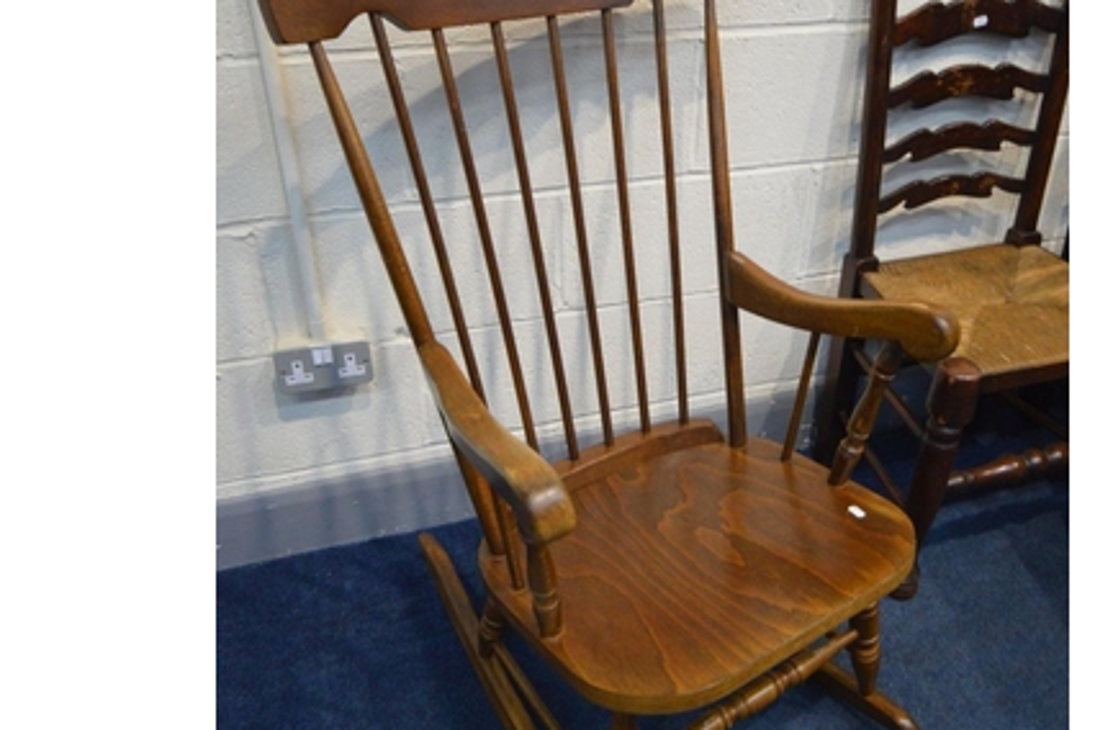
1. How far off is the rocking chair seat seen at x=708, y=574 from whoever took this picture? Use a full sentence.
The range from the camera to the rocking chair seat seen at x=708, y=574 is 117.7 cm.
